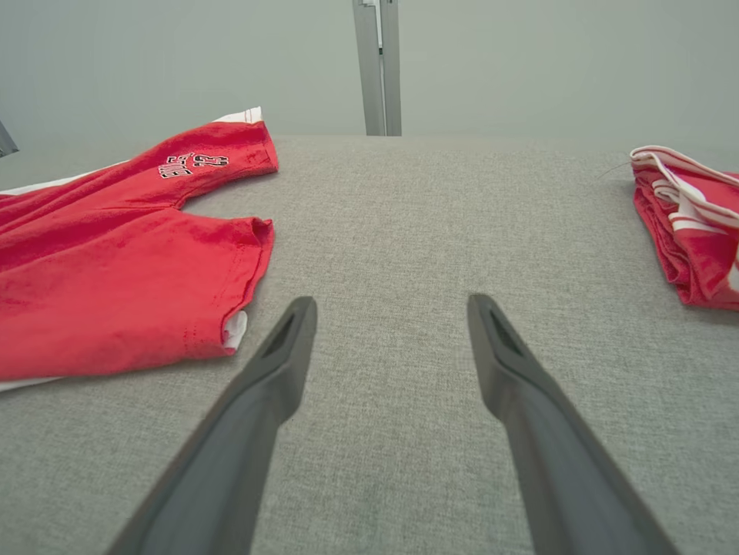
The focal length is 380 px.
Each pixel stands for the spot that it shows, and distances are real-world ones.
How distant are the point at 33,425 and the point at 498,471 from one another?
0.758 feet

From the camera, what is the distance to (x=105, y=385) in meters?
0.202

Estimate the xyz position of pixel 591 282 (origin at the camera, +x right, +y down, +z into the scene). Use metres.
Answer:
(0.131, 0.003, 0.220)

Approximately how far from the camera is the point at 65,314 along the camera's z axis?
8.94 inches

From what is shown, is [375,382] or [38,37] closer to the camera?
[375,382]

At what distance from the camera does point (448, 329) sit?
204 mm

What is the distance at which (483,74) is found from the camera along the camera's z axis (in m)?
0.663

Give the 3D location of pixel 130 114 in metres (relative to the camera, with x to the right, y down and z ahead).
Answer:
(-0.552, -0.376, 0.866)

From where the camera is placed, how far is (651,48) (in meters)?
0.573

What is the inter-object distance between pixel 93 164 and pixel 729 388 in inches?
23.04

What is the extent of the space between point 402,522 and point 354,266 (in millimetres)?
145

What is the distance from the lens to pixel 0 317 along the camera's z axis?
23.3 centimetres

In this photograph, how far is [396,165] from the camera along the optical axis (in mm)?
357

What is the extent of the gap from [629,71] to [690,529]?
70.9 cm

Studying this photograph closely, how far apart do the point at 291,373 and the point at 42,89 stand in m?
1.189

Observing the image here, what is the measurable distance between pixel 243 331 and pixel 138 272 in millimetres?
97

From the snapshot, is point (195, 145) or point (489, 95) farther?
point (489, 95)

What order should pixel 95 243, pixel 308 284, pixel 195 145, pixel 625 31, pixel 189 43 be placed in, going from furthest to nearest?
1. pixel 189 43
2. pixel 625 31
3. pixel 195 145
4. pixel 95 243
5. pixel 308 284

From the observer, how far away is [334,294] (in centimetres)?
22.9

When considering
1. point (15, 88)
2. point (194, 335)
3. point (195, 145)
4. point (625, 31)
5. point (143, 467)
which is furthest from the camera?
point (15, 88)

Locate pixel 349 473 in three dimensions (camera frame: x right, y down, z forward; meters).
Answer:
(-0.009, 0.083, 0.160)

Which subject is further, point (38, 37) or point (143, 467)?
point (38, 37)

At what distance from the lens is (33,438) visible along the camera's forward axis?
188 mm
